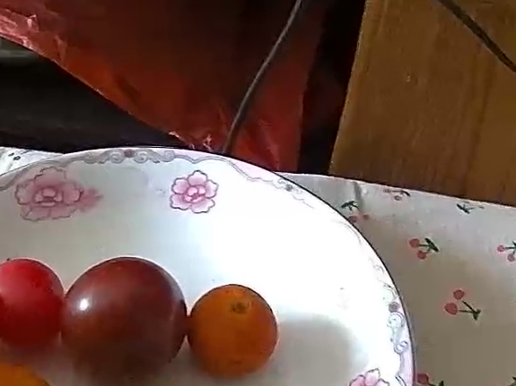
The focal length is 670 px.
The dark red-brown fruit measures 41 millimetres across.
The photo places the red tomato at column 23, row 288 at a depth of 219 millimetres.
